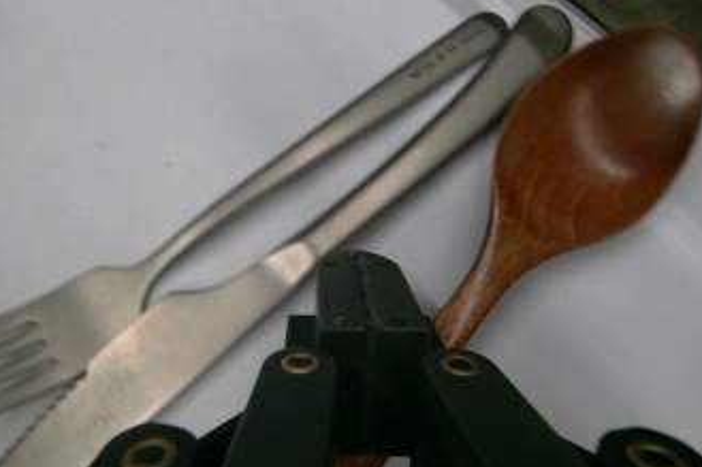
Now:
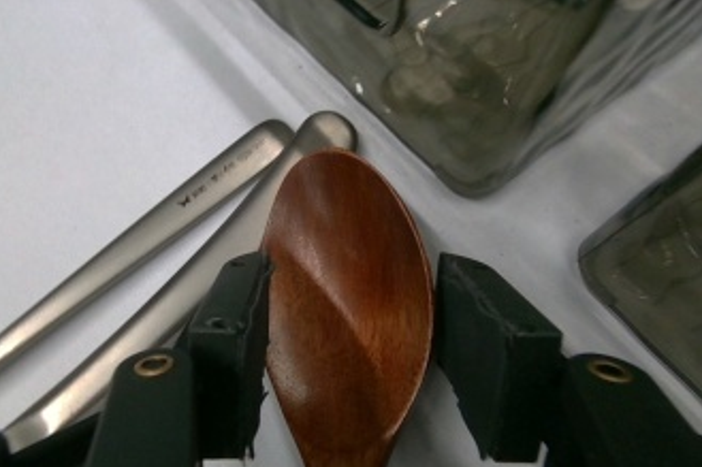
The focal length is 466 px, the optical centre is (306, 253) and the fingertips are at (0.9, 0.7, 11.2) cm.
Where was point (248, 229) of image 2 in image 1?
[486, 97]
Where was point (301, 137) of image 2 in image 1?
[522, 27]
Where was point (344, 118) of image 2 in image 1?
[559, 11]
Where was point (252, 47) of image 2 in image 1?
out of view
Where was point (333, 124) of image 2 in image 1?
[554, 16]
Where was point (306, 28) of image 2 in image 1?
out of view
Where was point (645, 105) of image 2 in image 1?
out of view
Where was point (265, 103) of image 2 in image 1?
[473, 0]
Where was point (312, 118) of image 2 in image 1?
[532, 11]
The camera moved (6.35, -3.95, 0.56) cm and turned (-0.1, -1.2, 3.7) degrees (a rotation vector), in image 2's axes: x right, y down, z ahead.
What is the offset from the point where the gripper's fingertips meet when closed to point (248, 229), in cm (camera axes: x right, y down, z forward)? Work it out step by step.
Same point in image 1: (486, 97)
Lens distortion: small
Corrected for the turn = (486, 97) rotated by (0.1, 1.2, -3.7) degrees = (487, 83)
Disparity in x = 487 - 248 = 239 px
Pixels from centre = 487 - 306 = 181 px
Depth = (focal length · move right - pixels from centre · move ahead) / disparity = (466 · 6.35 - 181 · 0.56) / 239 = (2959.1 - 101.36) / 239 = 2857.74 / 239 = 12.0 cm
Right of the camera = (x - centre x) · depth / focal length = (248 - 306) · 12.0 / 466 = -1.5 cm
Down from the camera = (y - centre y) · depth / focal length = (229 - 253) · 12.0 / 466 = -0.6 cm
From the fingertips = (right, down, depth) - fingertips = (-1.5, -0.6, 12.0) - (0.9, 0.7, 11.2) = (-2.4, -1.3, 0.8) cm
Between the fingers? maybe
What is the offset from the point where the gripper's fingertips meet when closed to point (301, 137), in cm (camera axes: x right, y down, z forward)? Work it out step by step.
Same point in image 1: (522, 27)
Lens distortion: small
Corrected for the turn = (522, 27) rotated by (0.1, 1.2, -3.7) degrees = (519, 10)
Disparity in x = 519 - 301 = 218 px
Pixels from centre = 519 - 306 = 213 px
Depth = (focal length · move right - pixels from centre · move ahead) / disparity = (466 · 6.35 - 213 · 0.56) / 218 = (2959.1 - 119.28) / 218 = 2839.82 / 218 = 13.0 cm
Right of the camera = (x - centre x) · depth / focal length = (301 - 306) · 13.0 / 466 = -0.1 cm
Down from the camera = (y - centre y) · depth / focal length = (137 - 253) · 13.0 / 466 = -3.2 cm
From the fingertips = (right, down, depth) - fingertips = (-0.1, -3.2, 13.0) - (0.9, 0.7, 11.2) = (-1.0, -3.9, 1.8) cm
Between the fingers? no
